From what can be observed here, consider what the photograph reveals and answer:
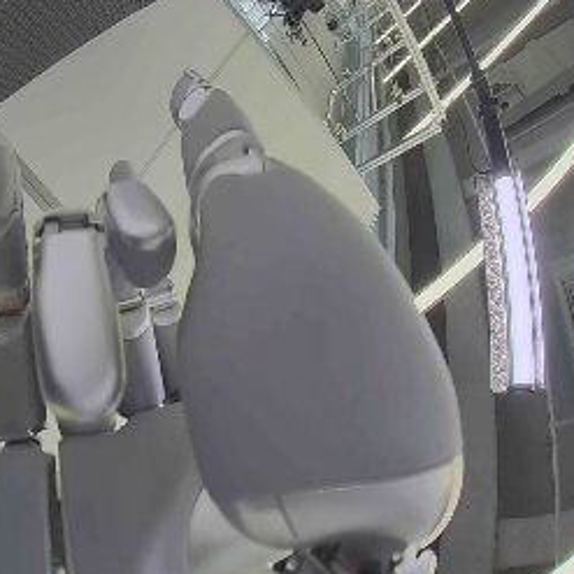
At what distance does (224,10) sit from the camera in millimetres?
899

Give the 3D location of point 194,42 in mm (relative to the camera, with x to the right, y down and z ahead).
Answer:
(-286, -637, 855)

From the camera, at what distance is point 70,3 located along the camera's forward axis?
8.22 inches

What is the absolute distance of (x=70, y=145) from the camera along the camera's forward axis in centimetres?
68.2

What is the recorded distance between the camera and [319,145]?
48.40 inches

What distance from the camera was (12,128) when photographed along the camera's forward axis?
0.563 m

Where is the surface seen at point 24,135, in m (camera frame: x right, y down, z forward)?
(-0.697, -0.304, 0.592)

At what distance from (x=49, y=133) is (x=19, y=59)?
1.964ft

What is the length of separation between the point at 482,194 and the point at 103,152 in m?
0.972

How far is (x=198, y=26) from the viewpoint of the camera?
853 mm

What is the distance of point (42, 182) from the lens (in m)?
0.645

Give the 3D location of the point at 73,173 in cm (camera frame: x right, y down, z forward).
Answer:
(-58.8, -23.9, 70.2)

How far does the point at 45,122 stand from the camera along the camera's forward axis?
2.041ft

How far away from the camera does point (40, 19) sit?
183 mm
